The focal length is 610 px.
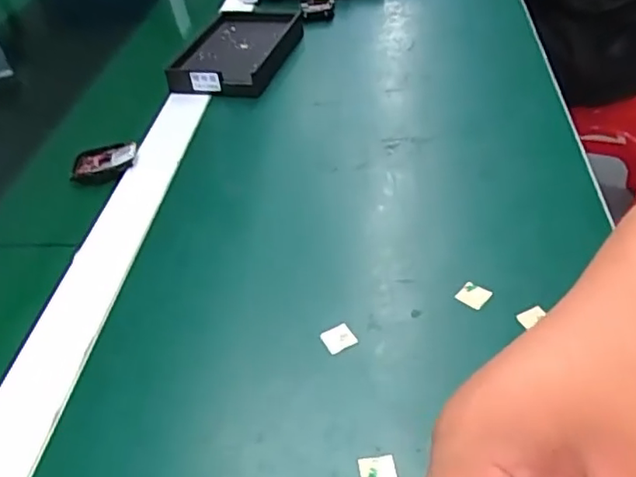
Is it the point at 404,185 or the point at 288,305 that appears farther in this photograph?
the point at 404,185

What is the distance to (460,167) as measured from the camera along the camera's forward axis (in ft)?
1.39

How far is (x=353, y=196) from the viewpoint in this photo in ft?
1.37

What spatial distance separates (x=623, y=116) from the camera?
3.539ft

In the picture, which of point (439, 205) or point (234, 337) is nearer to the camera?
point (234, 337)

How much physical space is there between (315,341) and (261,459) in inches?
2.78

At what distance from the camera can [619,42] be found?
944mm

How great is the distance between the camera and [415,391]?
29.6cm

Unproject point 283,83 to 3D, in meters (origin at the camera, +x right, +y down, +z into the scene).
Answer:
(-0.031, -0.140, 0.545)

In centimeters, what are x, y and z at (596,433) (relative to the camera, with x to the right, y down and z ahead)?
(7.7, 5.4, 16.8)

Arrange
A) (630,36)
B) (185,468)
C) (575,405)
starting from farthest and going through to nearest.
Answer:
(630,36)
(185,468)
(575,405)

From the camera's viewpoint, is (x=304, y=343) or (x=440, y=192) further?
(x=440, y=192)

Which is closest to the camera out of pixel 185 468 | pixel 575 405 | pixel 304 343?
pixel 575 405

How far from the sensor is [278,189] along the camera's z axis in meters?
0.43

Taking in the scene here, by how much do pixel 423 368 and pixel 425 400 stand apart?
0.02m

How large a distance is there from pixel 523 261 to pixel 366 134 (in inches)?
6.60

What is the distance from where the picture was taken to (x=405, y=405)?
0.29 metres

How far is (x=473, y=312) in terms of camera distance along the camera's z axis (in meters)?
0.33

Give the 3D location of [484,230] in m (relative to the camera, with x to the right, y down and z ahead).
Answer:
(0.103, -0.005, 0.375)

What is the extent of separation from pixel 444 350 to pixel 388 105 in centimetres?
25.8

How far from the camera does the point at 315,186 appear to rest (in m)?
0.43

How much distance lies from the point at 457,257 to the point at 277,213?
12.4 cm

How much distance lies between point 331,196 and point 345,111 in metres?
0.10
